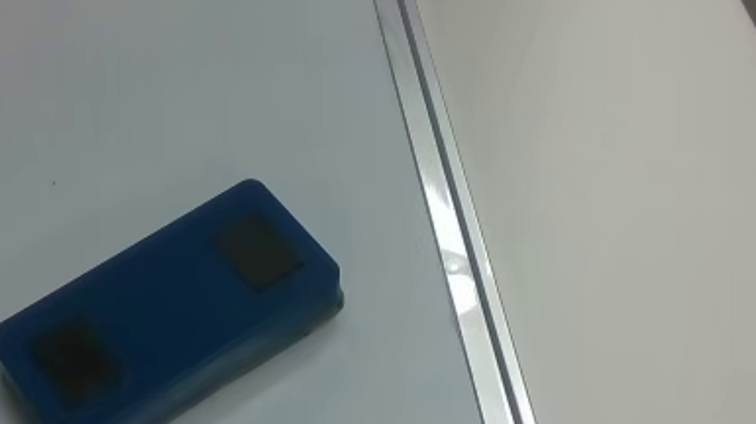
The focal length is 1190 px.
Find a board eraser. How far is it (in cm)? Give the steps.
Position in the image: (124, 348)
Endpoints: (125, 251), (213, 390)
Span in the image = sqrt((213 - 125)^2 + (390 - 251)^2) = 165 px
Actual span: about 6.4 cm
Distance from the camera = focal length * actual span / span in the image = 1190 * 6.4 / 165 = 46.2 cm
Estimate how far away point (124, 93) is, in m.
0.53
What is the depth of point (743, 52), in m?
0.56
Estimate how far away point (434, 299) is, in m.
0.47
